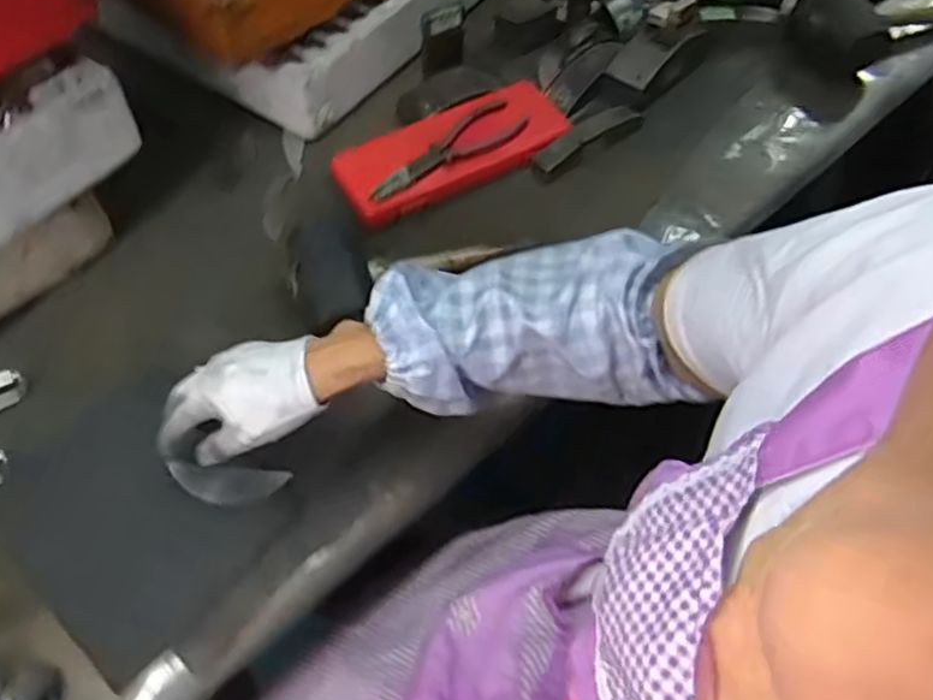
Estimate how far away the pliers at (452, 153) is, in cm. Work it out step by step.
Edges: (368, 197), (528, 118)
Actual size across the line of sight ≈ 18.7 cm
Size in the image = √((528 − 368)² + (197 − 118)²) = 178 px
Focal length ≈ 760 px
Depth = focal length × actual size ÷ size in the image = 760 × 18.7 ÷ 178 = 79.8 cm
